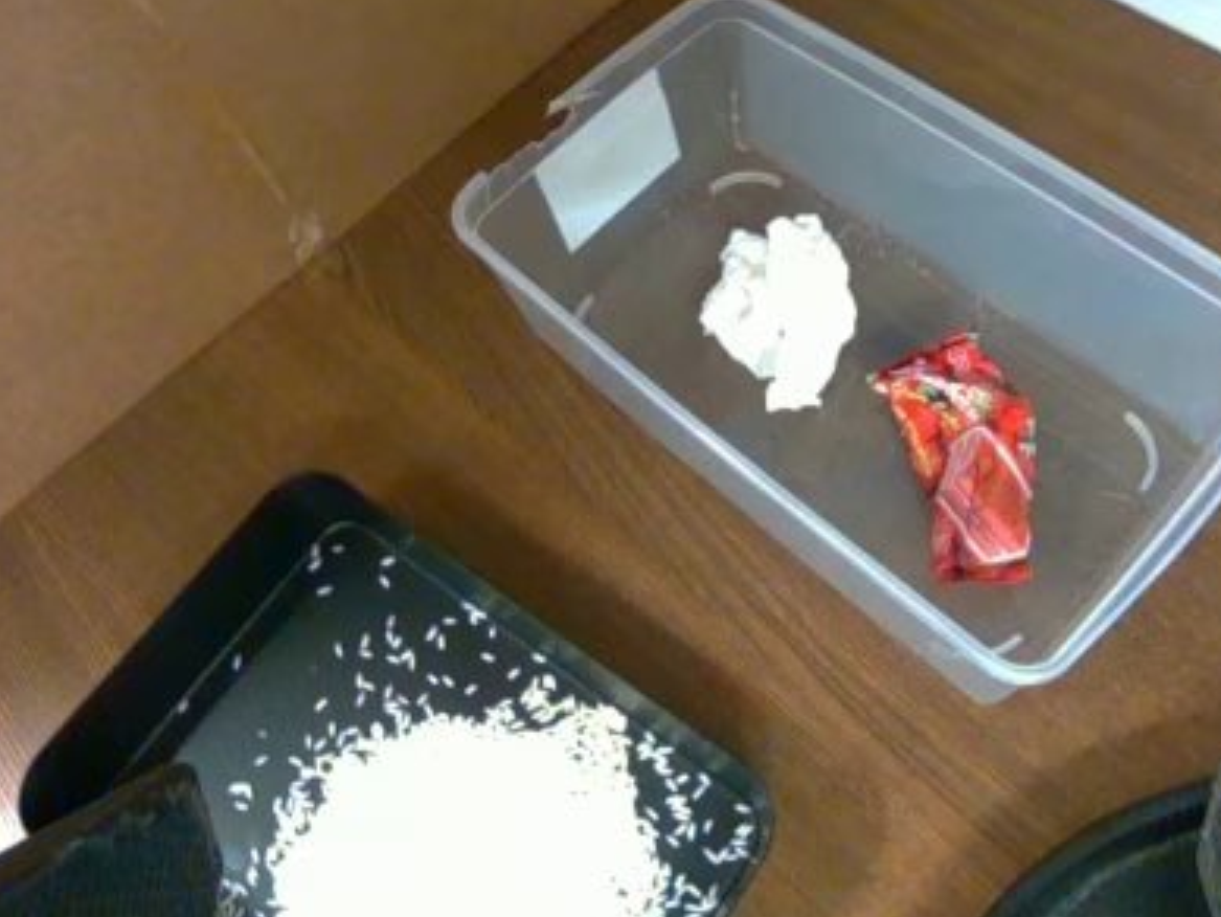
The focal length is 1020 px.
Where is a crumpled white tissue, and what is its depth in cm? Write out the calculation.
Location: (783, 309)
Opposite edges: (756, 375), (817, 213)
Size in pixels = √((817 - 756)² + (375 - 213)²) = 173 px
Real size ≈ 8.1 cm
Depth = focal length × real size / size in pixels = 1020 × 8.1 / 173 = 47.8 cm
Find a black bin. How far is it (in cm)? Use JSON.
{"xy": [152, 720], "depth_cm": 44.8}
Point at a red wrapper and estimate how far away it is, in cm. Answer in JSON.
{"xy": [958, 453], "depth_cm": 44.2}
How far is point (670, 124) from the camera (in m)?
0.516
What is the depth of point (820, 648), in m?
0.443
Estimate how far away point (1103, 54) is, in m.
0.577
